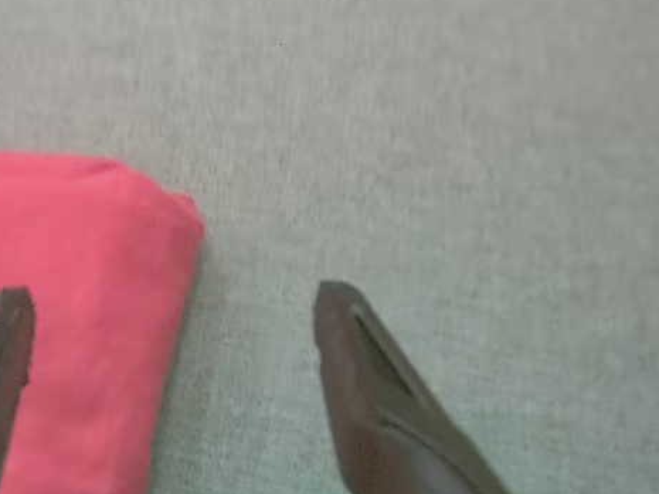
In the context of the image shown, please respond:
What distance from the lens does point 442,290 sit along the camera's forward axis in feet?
0.590

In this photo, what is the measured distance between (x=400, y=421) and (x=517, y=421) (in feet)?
0.287

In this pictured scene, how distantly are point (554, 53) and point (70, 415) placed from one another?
180 millimetres

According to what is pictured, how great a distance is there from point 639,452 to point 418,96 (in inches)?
4.22

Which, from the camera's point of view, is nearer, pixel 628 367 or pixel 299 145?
pixel 628 367

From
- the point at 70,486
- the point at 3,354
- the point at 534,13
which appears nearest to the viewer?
the point at 3,354

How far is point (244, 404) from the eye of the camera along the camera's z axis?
159 mm

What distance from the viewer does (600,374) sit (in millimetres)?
174

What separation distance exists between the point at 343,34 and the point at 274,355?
112 mm

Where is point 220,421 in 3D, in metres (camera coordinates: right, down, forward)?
(-0.024, 0.039, 0.156)

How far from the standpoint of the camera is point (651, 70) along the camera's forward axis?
0.757ft

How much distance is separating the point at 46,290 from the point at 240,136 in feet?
0.265

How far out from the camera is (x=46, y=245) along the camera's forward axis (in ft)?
0.459

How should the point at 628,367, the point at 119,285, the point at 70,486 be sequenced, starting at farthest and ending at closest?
the point at 628,367
the point at 119,285
the point at 70,486

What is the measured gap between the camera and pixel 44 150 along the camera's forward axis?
0.189m

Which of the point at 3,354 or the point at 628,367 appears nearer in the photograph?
the point at 3,354

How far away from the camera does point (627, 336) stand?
180 millimetres

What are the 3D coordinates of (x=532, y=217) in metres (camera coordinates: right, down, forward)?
(0.050, -0.008, 0.195)

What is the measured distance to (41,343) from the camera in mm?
132

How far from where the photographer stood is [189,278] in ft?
0.529

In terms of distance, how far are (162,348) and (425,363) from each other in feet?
0.200

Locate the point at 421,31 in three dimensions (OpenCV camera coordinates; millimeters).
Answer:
(27, -67, 230)

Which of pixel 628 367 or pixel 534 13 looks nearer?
pixel 628 367
